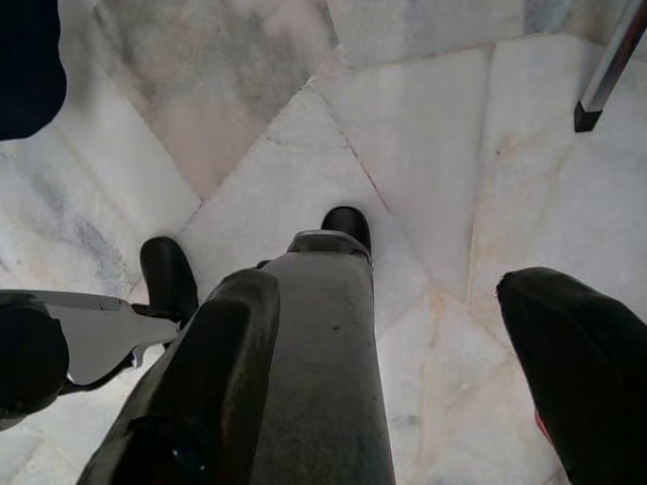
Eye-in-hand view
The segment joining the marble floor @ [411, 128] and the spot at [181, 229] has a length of 36.1 cm.
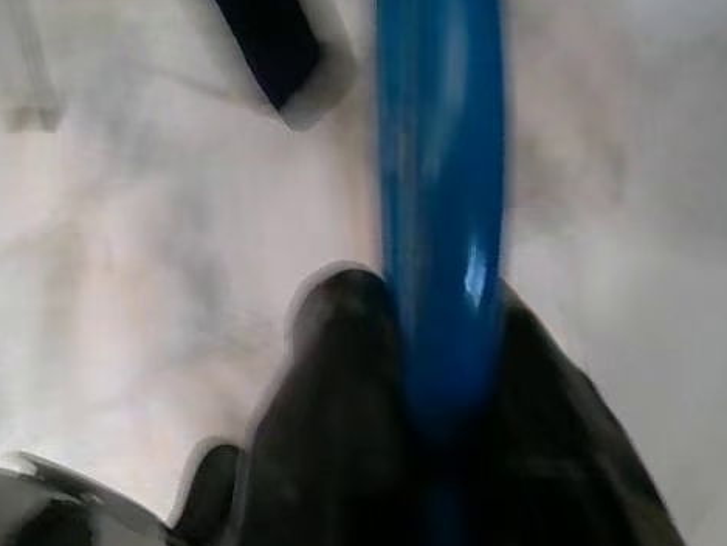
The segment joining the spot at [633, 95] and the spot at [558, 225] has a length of 24.1 cm.
